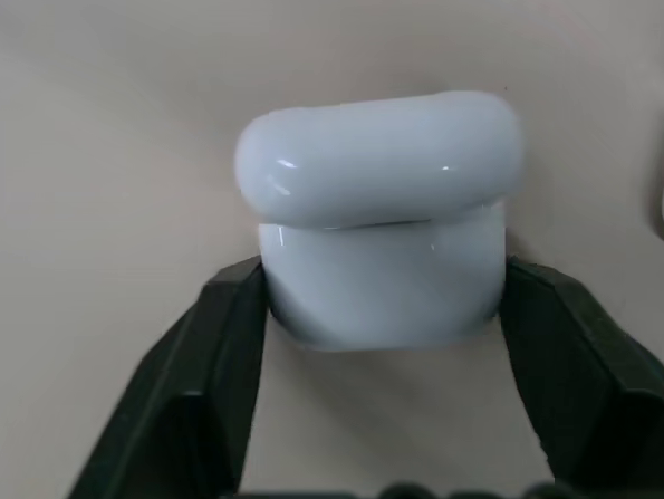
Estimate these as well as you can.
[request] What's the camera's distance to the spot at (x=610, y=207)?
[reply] Roughly 9.0 cm.
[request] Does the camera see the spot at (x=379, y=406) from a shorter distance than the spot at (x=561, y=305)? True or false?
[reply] false
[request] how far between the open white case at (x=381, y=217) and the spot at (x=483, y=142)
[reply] Just about 2.1 cm.
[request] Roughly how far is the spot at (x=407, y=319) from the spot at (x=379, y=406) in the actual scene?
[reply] Approximately 2.2 cm.
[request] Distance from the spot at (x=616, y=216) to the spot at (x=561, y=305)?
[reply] Looks like 3.4 cm.
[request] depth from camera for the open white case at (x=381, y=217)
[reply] That's 7.7 cm.
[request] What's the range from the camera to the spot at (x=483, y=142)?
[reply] 7.1 cm from the camera.
